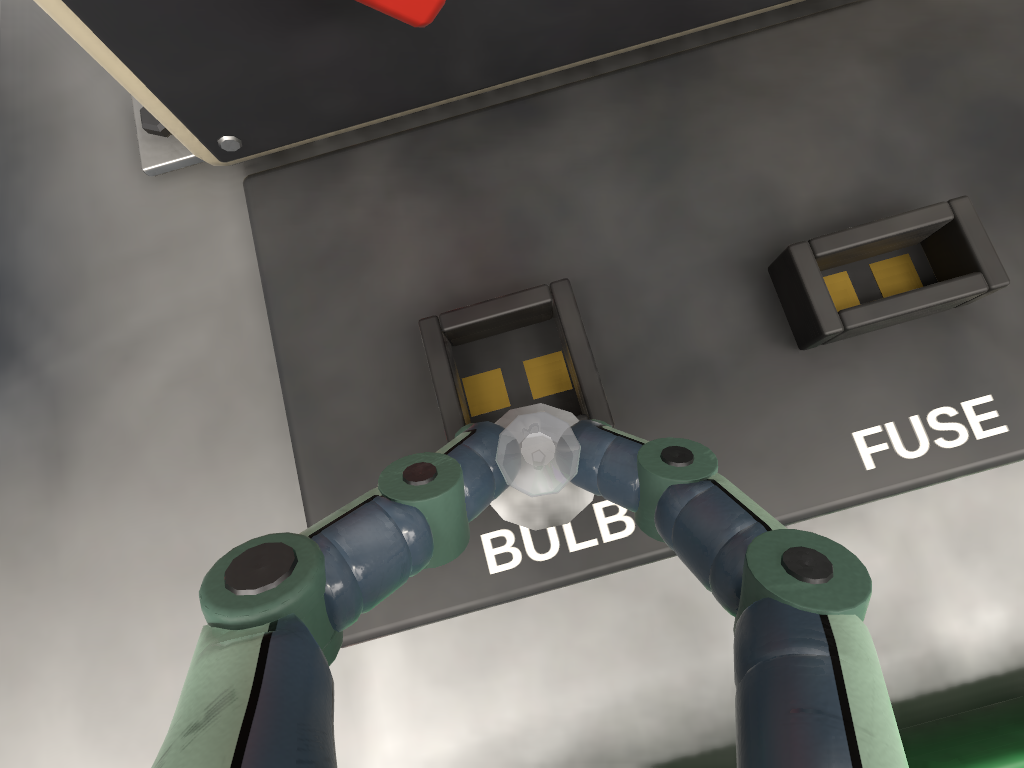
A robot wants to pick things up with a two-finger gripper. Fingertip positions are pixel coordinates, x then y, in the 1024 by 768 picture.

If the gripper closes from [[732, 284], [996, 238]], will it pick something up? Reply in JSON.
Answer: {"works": true}

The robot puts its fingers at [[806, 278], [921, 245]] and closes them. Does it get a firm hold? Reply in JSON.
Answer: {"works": false, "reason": "too_narrow"}

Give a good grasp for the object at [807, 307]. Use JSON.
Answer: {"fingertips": [[834, 197], [910, 371]]}

